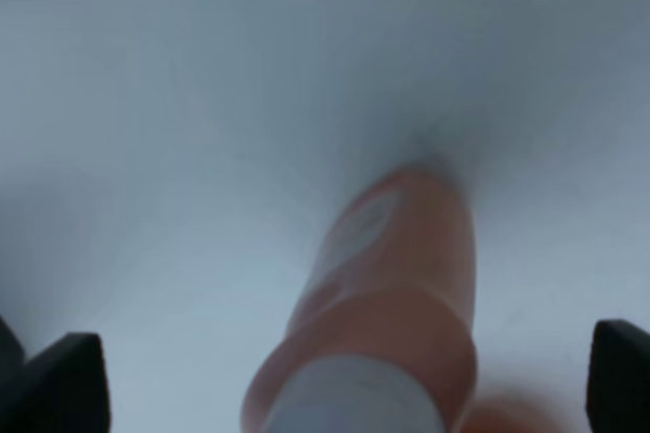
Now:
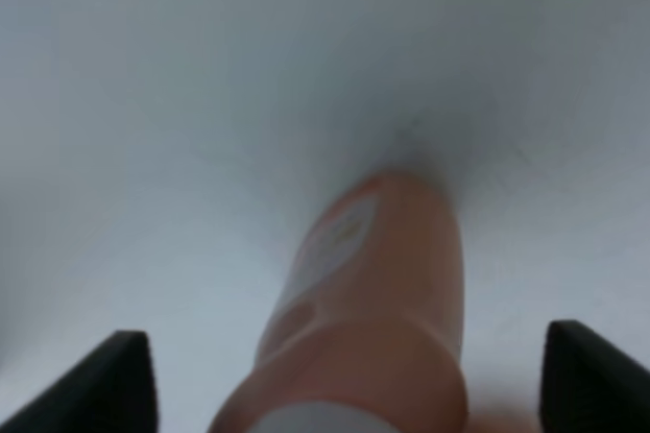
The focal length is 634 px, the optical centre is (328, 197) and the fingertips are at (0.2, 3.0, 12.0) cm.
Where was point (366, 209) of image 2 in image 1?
[387, 201]
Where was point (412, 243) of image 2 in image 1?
[426, 230]
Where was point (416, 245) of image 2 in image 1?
[430, 232]
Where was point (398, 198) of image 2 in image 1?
[413, 193]
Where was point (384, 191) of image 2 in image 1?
[404, 185]
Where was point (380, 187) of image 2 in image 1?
[400, 182]
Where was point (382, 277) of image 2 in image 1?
[398, 258]
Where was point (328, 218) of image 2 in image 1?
[350, 212]
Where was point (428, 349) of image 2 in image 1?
[438, 315]
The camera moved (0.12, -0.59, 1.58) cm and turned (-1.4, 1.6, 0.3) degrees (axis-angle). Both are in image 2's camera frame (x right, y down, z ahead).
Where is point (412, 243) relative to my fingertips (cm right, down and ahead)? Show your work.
Same point in image 1: (426, 230)
Lens distortion: small
Without the rotation = (426, 230) rotated by (1.4, -1.6, -0.3) degrees = (408, 214)
Shift in y = 214 − 243 = -29 px
Pixels from centre = 214 − 197 = 17 px
Depth = (focal length × move down − pixels from centre × move ahead) ÷ shift = (634 × (-0.59) − 17 × 1.58) ÷ (-29) = (-374.06 − 26.86) ÷ (-29) = -400.92 ÷ (-29) = 13.8 cm
Right of the camera = (x − centre x) × depth ÷ focal length = (412 − 328) × 13.8 ÷ 634 = 1.8 cm
Down from the camera = (y − centre y) × depth ÷ focal length = (243 − 197) × 13.8 ÷ 634 = 1.0 cm
Offset = (right, down, depth) − fingertips = (1.8, 1.0, 13.8) − (0.2, 3.0, 12.0) = (1.6, -2.0, 1.8) cm
Would the fingertips close on that exact spot? no
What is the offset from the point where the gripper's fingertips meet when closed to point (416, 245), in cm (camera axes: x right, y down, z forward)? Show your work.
Same point in image 1: (430, 232)
Lens distortion: small
Without the rotation = (430, 232) rotated by (1.4, -1.6, -0.3) degrees = (412, 216)
Shift in y = 216 − 245 = -29 px
Pixels from centre = 216 − 197 = 19 px
Depth = (focal length × move down − pixels from centre × move ahead) ÷ shift = (634 × (-0.59) − 19 × 1.58) ÷ (-29) = (-374.06 − 30.02) ÷ (-29) = -404.08 ÷ (-29) = 13.9 cm
Right of the camera = (x − centre x) × depth ÷ focal length = (416 − 328) × 13.9 ÷ 634 = 1.9 cm
Down from the camera = (y − centre y) × depth ÷ focal length = (245 − 197) × 13.9 ÷ 634 = 1.1 cm
Offset = (right, down, depth) − fingertips = (1.9, 1.1, 13.9) − (0.2, 3.0, 12.0) = (1.7, -1.9, 1.9) cm
Would the fingertips close on that exact spot? no
